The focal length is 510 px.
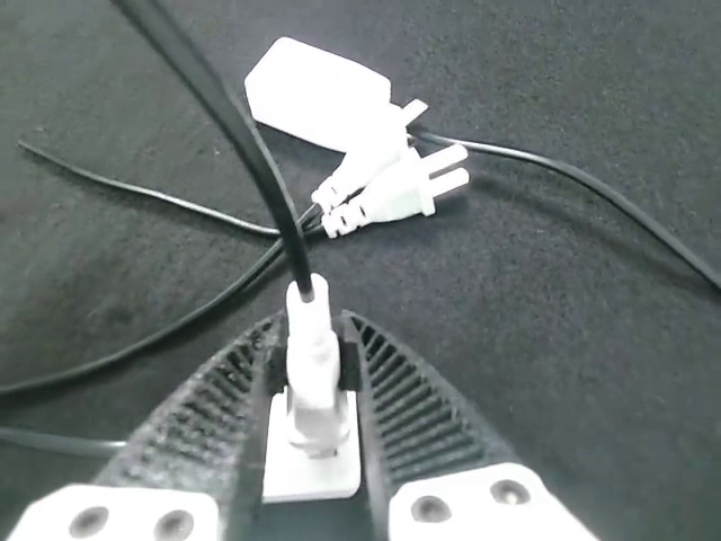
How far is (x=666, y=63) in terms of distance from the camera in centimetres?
21.1

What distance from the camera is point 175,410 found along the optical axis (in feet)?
0.30

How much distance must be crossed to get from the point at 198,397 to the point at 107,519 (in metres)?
0.03

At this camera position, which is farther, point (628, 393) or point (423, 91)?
point (423, 91)

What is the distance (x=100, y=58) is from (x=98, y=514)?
21.0 centimetres

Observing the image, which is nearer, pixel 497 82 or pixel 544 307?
pixel 544 307

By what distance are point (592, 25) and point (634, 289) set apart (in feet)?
0.42

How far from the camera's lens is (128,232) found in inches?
7.14

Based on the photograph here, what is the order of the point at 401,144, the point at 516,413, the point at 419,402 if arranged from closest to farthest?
the point at 419,402 < the point at 516,413 < the point at 401,144

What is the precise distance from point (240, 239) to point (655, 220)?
0.14 meters

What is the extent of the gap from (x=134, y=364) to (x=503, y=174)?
0.14m

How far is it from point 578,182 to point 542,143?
2.8cm

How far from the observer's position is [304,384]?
0.382ft

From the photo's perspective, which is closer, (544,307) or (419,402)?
(419,402)

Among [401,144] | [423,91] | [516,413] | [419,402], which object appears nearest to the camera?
[419,402]

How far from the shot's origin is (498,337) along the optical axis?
15.9 centimetres

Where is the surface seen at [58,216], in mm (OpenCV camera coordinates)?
(-107, -17, 186)

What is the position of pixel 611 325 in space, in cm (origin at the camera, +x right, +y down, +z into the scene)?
(8.0, 1.9, 15.9)

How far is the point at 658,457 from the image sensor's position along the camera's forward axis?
141 millimetres

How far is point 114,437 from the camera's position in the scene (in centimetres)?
14.9

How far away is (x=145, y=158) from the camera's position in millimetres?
197

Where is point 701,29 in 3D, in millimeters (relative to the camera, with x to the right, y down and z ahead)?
(151, -101, 220)

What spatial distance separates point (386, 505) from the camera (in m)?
0.08
